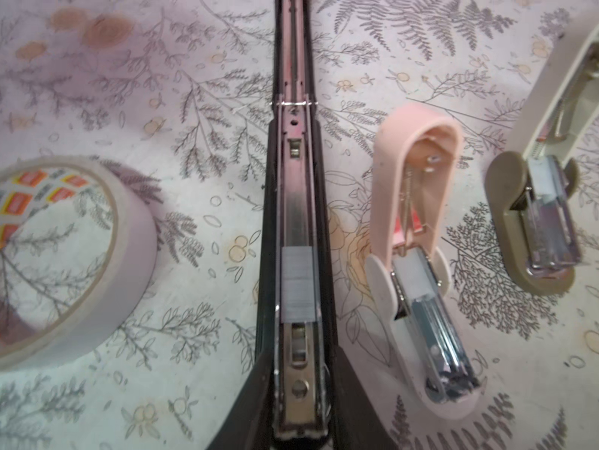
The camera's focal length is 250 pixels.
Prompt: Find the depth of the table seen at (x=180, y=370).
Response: 114 mm.

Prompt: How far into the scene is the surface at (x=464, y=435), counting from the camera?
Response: 103 mm.

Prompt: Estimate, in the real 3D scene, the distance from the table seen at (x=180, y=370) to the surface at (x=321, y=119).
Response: 149 mm.

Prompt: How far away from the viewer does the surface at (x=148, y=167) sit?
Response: 152 mm.

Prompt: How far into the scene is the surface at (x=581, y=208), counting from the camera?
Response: 138 mm.

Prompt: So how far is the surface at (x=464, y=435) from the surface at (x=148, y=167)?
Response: 200 mm.

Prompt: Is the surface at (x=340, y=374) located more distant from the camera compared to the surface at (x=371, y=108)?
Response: No.

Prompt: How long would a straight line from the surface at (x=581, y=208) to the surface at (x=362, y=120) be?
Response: 131 mm.

